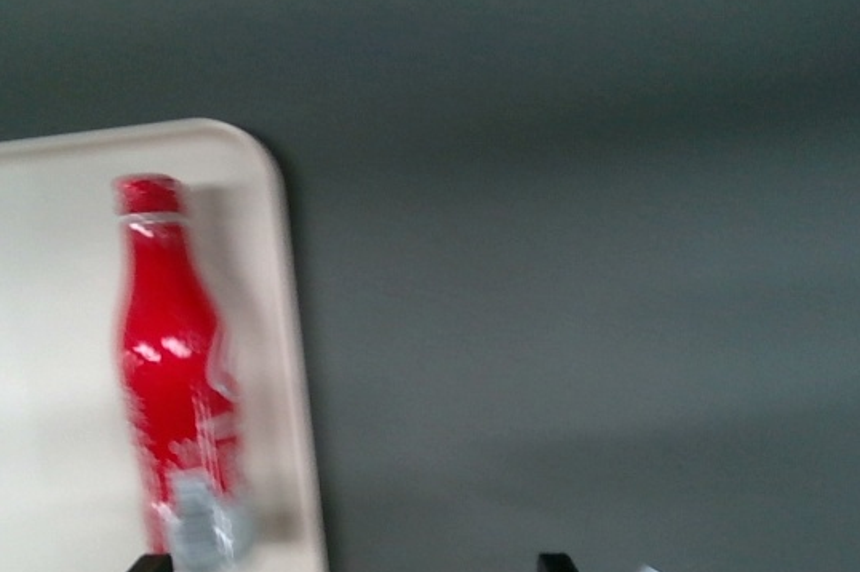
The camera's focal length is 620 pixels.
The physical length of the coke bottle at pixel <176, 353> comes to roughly 19 cm.
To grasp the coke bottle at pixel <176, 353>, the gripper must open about 5 cm.
